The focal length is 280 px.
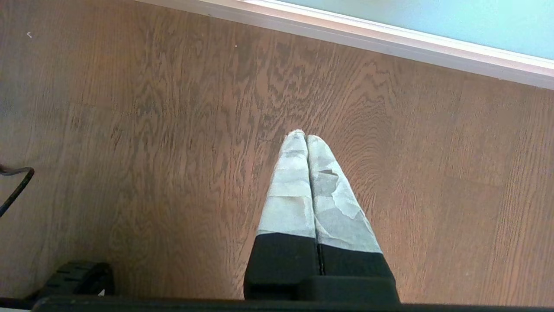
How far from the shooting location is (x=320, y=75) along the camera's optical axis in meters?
0.539

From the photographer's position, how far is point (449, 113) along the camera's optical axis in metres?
0.542

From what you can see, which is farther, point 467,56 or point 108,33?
point 108,33

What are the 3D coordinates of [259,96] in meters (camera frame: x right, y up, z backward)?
(-0.034, 0.118, -0.541)

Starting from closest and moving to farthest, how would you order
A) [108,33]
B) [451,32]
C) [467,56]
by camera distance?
1. [451,32]
2. [467,56]
3. [108,33]

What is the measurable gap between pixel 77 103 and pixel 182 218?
11.90 inches

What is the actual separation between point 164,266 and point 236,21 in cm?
50.1

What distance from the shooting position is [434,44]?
478mm

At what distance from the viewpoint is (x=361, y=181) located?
21.59 inches

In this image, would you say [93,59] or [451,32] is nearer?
[451,32]

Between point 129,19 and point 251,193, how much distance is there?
408 mm

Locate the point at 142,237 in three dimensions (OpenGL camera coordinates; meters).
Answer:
(-0.269, -0.158, -0.553)

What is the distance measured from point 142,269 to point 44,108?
0.368 meters

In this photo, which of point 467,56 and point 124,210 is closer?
point 467,56

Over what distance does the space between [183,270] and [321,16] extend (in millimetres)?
538

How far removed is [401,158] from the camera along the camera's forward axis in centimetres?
54.6

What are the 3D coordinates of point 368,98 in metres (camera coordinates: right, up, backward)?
(0.175, 0.115, -0.540)

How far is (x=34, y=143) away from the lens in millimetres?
542

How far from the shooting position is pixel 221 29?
535mm

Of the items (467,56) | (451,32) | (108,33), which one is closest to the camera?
(451,32)

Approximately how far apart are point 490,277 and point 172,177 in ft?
2.217

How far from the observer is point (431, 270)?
56.3 cm

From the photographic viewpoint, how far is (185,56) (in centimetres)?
53.6
